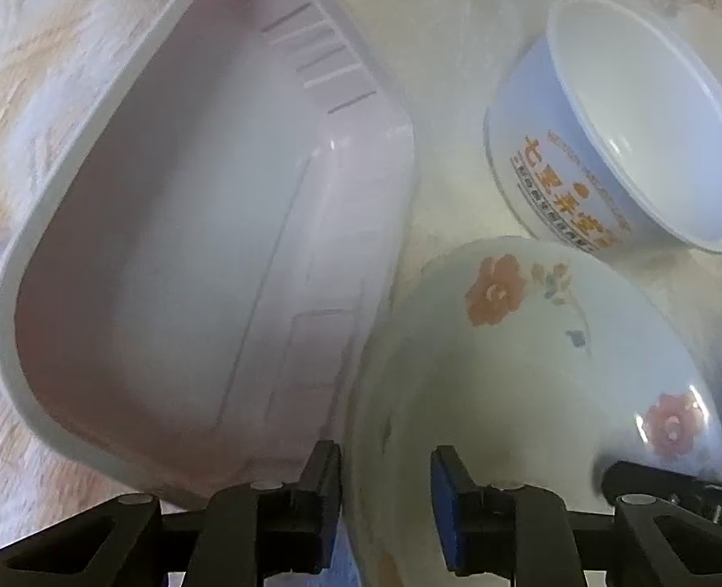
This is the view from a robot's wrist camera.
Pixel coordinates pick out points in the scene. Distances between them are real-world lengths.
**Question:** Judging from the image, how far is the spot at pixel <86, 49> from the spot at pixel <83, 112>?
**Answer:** About 2.6 centimeters.

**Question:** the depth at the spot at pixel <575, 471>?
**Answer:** About 23.5 centimeters.

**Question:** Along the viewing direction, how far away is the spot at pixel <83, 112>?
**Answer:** About 18.7 centimeters.

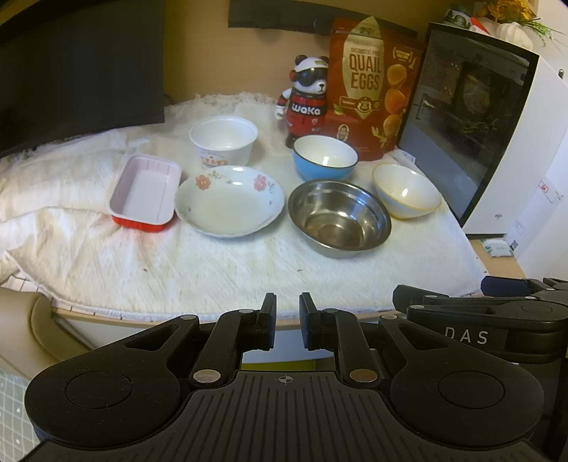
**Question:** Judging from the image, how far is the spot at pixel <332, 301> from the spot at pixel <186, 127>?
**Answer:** About 53.8 centimeters.

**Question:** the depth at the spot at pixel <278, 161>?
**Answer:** About 61.5 centimeters.

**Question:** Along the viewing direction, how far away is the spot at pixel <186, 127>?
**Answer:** About 60.6 centimeters.

